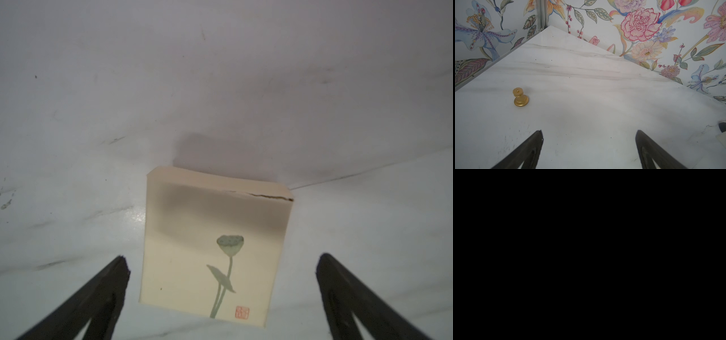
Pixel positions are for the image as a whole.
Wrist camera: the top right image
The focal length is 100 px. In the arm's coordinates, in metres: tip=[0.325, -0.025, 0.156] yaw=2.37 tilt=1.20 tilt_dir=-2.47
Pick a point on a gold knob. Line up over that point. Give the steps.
Gold knob: pixel (521, 97)
Spot straight below the gripper: (568, 153)
Gap right in the image ≈ -0.124 m
Gap up in the image ≈ 0.092 m
Image right, in the arm's axes = (cos(yaw), sin(yaw)) = (cos(2.37), sin(2.37)) = (-0.717, 0.697)
Image up, in the arm's axes = (-sin(yaw), cos(yaw)) = (-0.697, -0.717)
Move = gap right × image right + gap up × image up = -0.124 × (-0.717, 0.697) + 0.092 × (-0.697, -0.717) = (0.025, -0.152) m
Target = tip + move = (0.325, -0.025) + (0.025, -0.152) = (0.350, -0.177) m
Length of the move = √(0.025² + (-0.152)²) = 0.154 m
Lined up before the move (within 0.02 m)? 0.154 ≥ 0.02, so no
